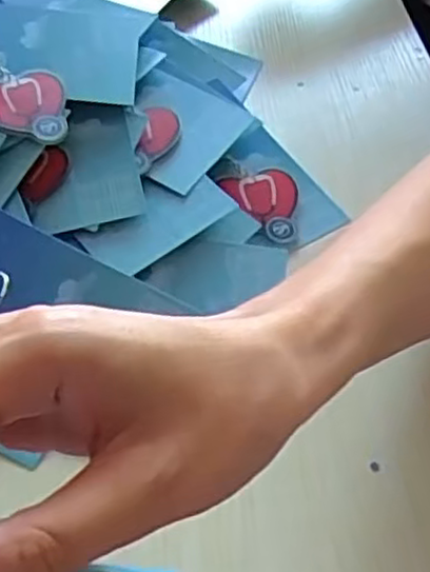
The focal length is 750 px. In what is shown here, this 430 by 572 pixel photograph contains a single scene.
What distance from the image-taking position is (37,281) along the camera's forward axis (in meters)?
0.361

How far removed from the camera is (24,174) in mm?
391

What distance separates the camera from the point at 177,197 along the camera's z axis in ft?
1.345

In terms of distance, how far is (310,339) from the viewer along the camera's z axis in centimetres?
22.9

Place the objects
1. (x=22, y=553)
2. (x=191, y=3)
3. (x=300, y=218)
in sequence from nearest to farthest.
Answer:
(x=22, y=553) → (x=300, y=218) → (x=191, y=3)

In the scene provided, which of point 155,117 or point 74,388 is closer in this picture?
point 74,388

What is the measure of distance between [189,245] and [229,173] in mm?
70

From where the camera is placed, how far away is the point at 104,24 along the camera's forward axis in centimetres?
46.1

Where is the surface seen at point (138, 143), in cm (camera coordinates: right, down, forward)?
(-4.4, -8.1, 42.2)

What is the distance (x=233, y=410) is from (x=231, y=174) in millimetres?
265

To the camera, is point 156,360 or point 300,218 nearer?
point 156,360

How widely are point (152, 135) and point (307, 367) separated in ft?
0.782

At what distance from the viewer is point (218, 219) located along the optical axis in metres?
0.403

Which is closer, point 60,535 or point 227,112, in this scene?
point 60,535

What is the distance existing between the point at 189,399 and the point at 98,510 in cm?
3.5

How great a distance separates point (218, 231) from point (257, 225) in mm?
23

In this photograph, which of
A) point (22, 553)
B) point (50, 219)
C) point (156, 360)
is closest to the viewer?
point (22, 553)

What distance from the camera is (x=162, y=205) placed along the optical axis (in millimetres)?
404

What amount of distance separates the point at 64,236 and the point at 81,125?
0.071 metres

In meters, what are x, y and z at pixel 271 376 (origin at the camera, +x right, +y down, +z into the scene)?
(0.015, 0.024, 0.208)

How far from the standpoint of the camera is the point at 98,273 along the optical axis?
0.366 metres

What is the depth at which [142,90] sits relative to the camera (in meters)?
0.453

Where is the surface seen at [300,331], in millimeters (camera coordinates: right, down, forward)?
(25, 13, 229)
